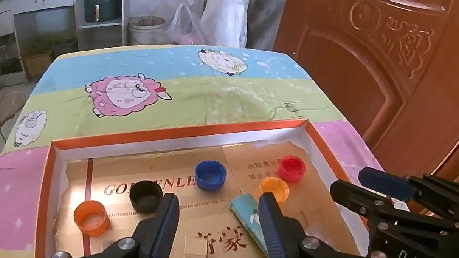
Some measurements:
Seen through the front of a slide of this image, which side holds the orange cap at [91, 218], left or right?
Left.

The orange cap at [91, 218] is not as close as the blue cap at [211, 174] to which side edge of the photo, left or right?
Right.

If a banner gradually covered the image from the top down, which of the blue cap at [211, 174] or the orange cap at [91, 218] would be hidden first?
The blue cap.

